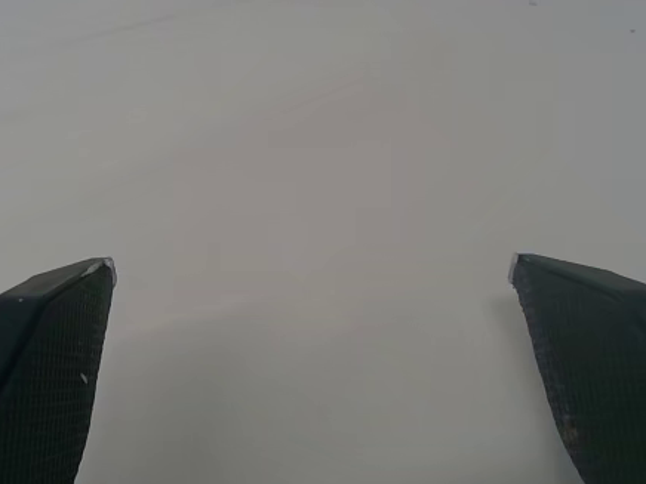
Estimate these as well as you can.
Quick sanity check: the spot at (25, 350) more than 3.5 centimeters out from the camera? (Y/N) Y
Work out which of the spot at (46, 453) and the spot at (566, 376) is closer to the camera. spot at (46, 453)
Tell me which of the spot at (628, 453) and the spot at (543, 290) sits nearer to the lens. spot at (628, 453)
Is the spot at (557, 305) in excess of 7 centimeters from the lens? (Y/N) Y
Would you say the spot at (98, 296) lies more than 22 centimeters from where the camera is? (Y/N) N
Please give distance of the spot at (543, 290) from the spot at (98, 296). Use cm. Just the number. 7.1
